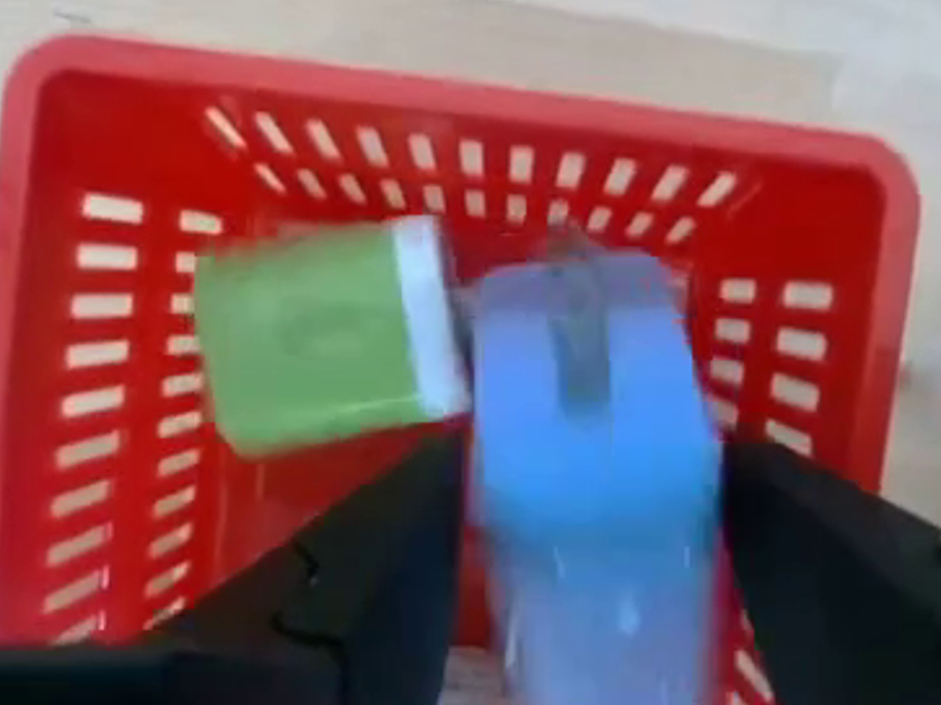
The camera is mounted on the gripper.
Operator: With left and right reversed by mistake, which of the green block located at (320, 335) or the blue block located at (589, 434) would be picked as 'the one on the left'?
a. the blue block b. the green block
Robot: a. the blue block
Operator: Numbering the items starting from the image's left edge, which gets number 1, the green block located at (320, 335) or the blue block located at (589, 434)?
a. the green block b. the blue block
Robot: a. the green block
